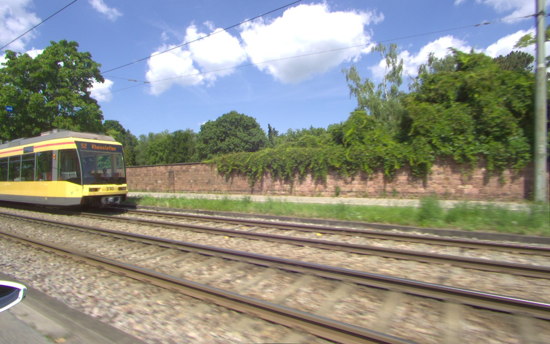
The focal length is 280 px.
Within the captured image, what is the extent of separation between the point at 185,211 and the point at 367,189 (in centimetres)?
854

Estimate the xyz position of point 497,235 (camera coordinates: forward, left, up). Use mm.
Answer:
(6164, -4860, -1234)

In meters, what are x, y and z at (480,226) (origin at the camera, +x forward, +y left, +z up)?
(6.72, -4.91, -1.14)

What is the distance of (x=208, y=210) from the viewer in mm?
10942

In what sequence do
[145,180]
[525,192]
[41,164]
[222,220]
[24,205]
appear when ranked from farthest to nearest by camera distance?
[145,180] → [24,205] → [41,164] → [525,192] → [222,220]

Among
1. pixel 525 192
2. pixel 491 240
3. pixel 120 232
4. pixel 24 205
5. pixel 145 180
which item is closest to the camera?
pixel 491 240

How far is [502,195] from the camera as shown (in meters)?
11.3

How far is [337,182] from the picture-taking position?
14592 mm

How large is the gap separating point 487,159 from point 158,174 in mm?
20882

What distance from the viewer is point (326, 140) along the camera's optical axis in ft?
53.4

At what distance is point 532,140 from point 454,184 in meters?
3.00

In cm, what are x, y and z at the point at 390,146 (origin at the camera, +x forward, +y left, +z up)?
(1332, -545, 140)

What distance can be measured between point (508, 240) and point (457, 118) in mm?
7205

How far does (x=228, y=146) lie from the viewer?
71.1 m

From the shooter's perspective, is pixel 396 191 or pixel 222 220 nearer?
pixel 222 220

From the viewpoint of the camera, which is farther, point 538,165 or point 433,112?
point 433,112

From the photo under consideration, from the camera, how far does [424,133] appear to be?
12401 mm

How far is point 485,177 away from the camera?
1156cm

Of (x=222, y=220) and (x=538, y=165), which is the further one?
(x=538, y=165)

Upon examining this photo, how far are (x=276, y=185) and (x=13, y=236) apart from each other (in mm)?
11449

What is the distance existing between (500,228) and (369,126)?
885 cm

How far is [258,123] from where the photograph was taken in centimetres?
7659

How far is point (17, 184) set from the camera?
1409 centimetres
